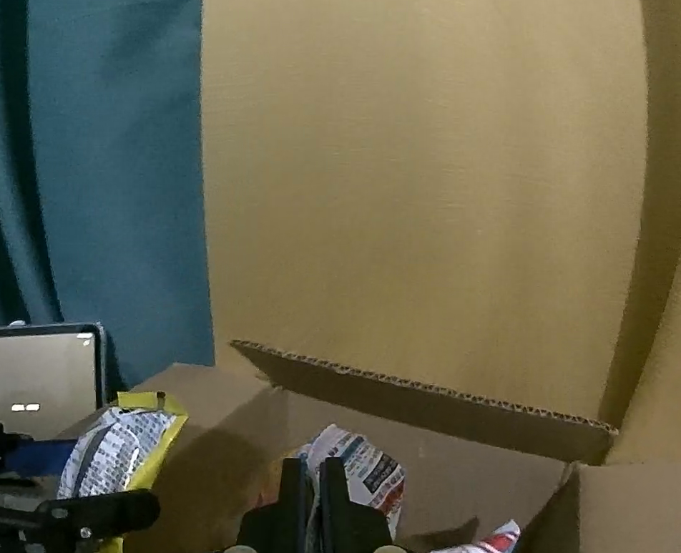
does the point at (491, 184) exceed 20 cm in distance from the camera
Write 1 for yes and 0 for no.
1
Does this frame include the tablet? Write 1 for yes and 0 for no.
1
For this photo, is the point at (498, 317) or the point at (354, 48) closer to the camera? Tell me briefly.
The point at (354, 48), I think.
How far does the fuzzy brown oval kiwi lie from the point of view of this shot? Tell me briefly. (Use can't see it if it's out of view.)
can't see it
Guess how far the snack bag at (481, 552) is from the lens. Tell me briefly. (Use can't see it if it's out of view.)
It's roughly 22.7 cm from the lens.
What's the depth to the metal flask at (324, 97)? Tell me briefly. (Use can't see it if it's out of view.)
can't see it
